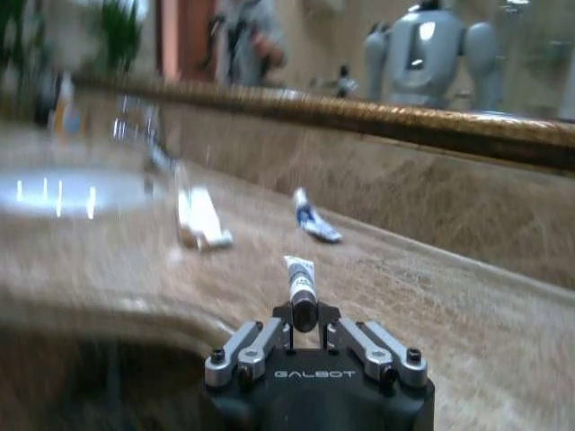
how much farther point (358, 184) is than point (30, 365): 0.213 meters
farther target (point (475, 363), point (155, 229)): point (155, 229)
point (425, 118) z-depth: 0.494 meters
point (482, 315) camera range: 0.349 meters
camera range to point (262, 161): 0.712 meters
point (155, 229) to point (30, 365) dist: 0.198 meters
